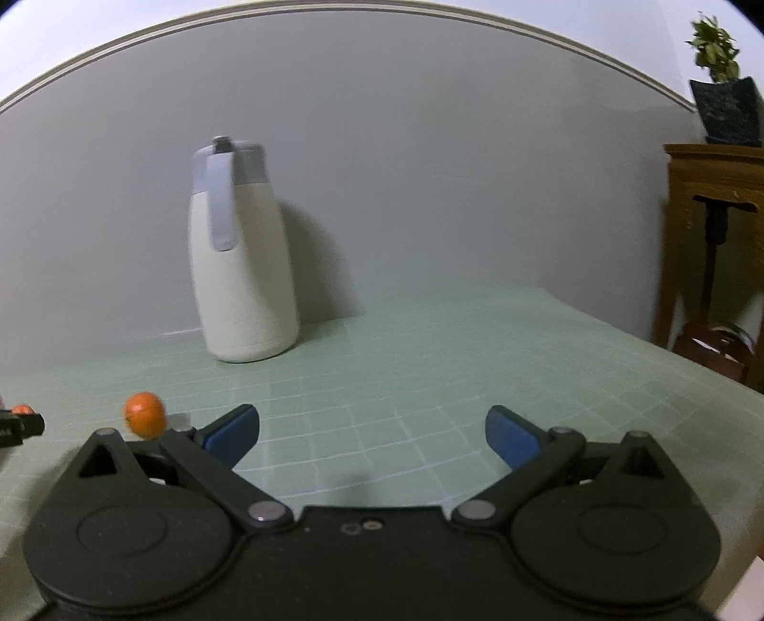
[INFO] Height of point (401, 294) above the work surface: 0.9 inches
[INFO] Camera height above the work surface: 6.7 inches
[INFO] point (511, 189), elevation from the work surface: 7.5 inches
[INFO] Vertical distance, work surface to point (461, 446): 0.0 inches
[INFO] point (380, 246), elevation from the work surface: 4.1 inches
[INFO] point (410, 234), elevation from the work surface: 4.7 inches
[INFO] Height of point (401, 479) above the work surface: 0.0 inches
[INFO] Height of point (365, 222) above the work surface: 5.6 inches
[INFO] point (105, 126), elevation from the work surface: 14.9 inches
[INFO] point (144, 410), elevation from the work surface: 1.3 inches
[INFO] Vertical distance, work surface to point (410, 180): 8.1 inches
